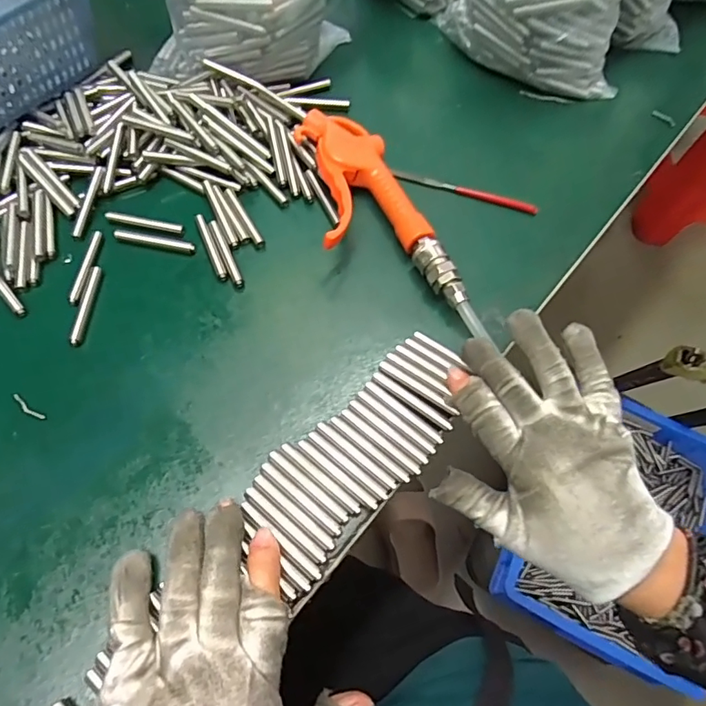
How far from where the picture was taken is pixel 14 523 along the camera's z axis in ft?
0.929

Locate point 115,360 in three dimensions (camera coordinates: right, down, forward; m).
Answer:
(-0.154, 0.005, 0.328)

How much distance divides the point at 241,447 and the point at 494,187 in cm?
33.1

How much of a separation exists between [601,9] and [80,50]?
0.425 m

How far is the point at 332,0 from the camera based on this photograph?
0.540m

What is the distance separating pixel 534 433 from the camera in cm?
28.0

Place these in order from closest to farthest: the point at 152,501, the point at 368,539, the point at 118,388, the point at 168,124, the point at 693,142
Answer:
the point at 152,501
the point at 118,388
the point at 168,124
the point at 368,539
the point at 693,142

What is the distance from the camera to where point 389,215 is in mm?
368

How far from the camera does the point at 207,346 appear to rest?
1.099ft

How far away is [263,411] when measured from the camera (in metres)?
0.316

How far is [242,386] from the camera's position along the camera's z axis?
0.323 metres

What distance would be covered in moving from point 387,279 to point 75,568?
0.260 m

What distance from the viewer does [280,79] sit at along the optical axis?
43.8cm

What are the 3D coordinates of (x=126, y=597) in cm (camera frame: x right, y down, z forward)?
(-11.2, 12.0, 25.0)

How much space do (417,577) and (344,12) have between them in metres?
0.839

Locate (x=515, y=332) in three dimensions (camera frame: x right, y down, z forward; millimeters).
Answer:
(98, -12, 305)

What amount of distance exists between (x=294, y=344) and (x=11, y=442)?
0.586 feet

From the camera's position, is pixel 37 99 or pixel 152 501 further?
pixel 37 99

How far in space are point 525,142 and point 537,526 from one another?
349 millimetres

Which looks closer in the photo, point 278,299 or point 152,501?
point 152,501

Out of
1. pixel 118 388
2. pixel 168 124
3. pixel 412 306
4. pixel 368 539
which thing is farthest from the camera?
pixel 368 539

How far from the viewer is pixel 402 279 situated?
1.195 feet
